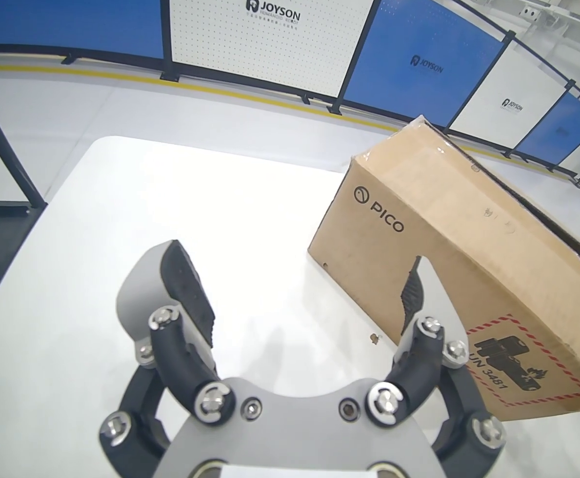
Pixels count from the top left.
Q: How much farther from the camera is the surface at (390, 284) than the box at (451, 262)? Reply in plain English.
A: Estimated 0.06 m.
Q: What's the z-distance of the surface at (219, 121) from the camera? Reply in plain English.
A: About 1.67 m.
Q: Quick one: depth of the surface at (118, 73)? Reply in plain English.
A: Close to 1.70 m.
Q: How much distance separates the camera from the surface at (366, 92)? Reply in plain English.
A: Its depth is about 2.28 m.
